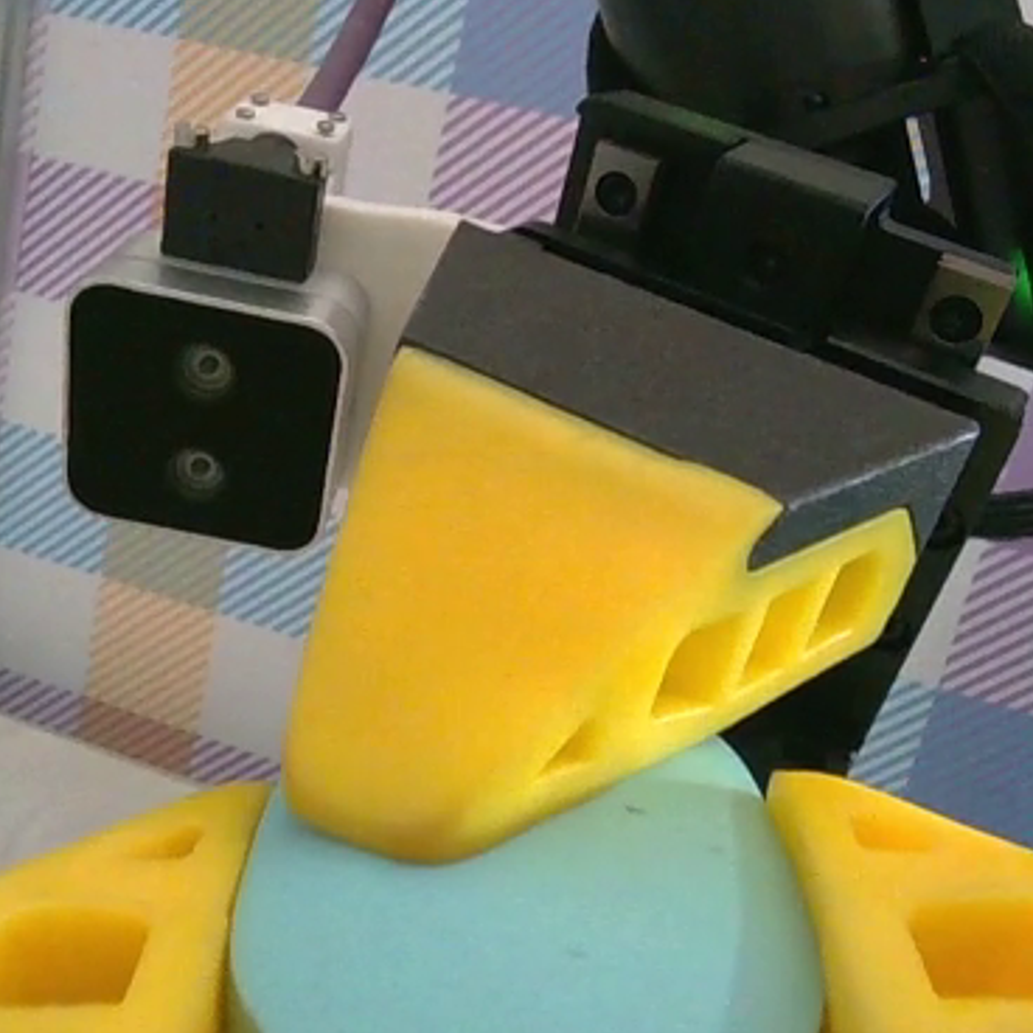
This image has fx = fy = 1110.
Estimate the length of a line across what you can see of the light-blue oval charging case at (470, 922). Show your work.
Real size ≈ 3.6 cm
Edge pixels: (234, 922), (807, 922)
Size in pixels = 807 - 234 = 573 px
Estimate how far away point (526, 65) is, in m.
0.623
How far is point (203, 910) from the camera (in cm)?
6.8
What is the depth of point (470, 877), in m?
0.072
